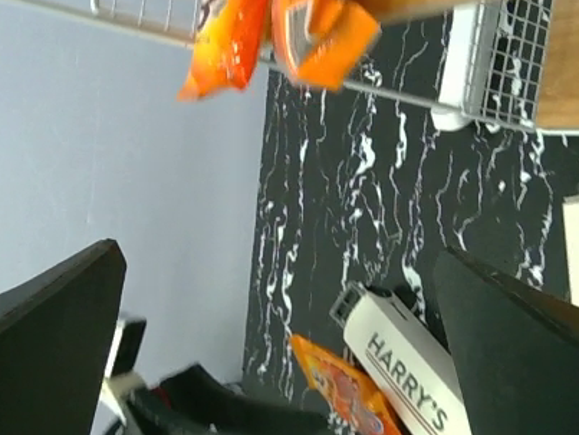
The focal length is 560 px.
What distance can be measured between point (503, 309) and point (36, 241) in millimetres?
702

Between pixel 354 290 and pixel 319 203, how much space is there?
15.1cm

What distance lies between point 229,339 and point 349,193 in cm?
36.0

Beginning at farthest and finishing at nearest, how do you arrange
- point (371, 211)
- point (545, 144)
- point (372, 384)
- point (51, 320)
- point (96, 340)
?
1. point (371, 211)
2. point (372, 384)
3. point (545, 144)
4. point (96, 340)
5. point (51, 320)

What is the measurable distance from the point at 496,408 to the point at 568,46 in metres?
0.34

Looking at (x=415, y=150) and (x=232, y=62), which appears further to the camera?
(x=415, y=150)

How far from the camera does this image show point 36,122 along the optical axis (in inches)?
27.35

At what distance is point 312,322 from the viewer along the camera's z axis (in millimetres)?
642

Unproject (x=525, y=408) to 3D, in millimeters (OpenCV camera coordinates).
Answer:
(40, 32, 97)

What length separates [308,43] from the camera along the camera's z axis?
16.6cm

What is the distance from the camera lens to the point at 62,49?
27.58 inches

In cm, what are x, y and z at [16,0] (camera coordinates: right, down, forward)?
(-11.6, -9.2, 23.0)

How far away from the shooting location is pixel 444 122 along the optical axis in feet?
1.47

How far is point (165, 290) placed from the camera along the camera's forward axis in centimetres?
79.5

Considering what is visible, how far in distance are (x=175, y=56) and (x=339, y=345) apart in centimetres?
45.1

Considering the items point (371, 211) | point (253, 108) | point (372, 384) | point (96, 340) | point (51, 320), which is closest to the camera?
point (51, 320)

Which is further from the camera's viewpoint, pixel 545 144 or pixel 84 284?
pixel 545 144

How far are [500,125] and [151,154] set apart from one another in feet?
1.59

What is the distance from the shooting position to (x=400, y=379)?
459 mm

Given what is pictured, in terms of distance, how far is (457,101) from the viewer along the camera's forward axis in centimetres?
44.2

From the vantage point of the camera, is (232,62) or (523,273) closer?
(232,62)

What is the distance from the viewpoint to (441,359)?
45.0 cm

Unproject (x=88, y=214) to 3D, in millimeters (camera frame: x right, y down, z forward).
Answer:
(-264, -4, 735)
